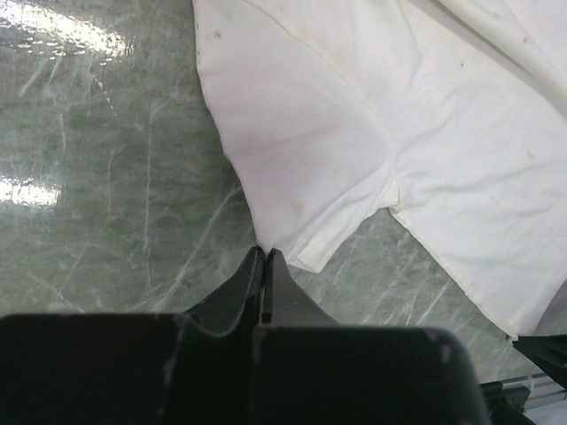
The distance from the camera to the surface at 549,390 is 647mm.
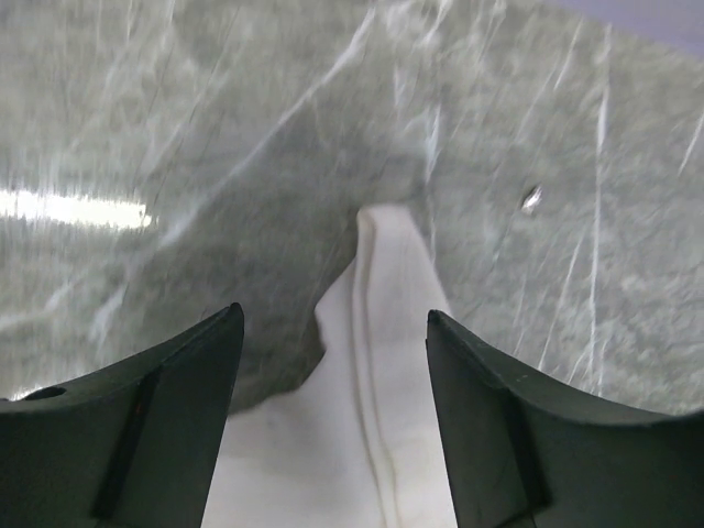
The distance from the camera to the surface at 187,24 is 147mm.
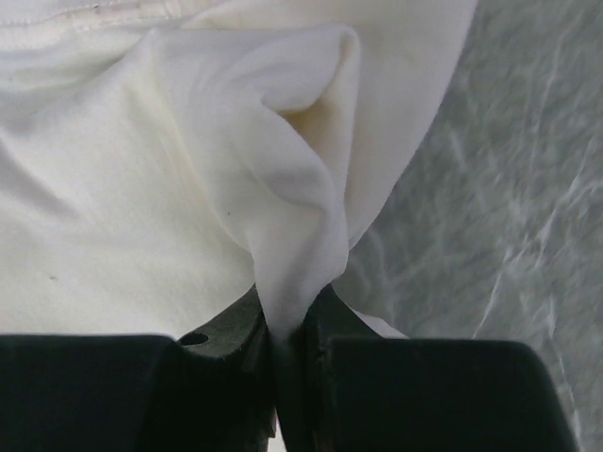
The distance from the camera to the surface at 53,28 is 128mm.
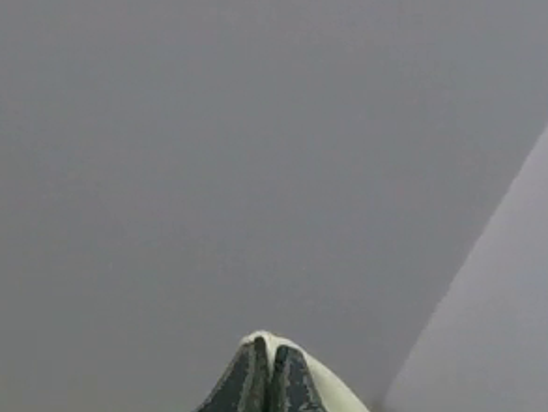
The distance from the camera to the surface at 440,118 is 735mm.
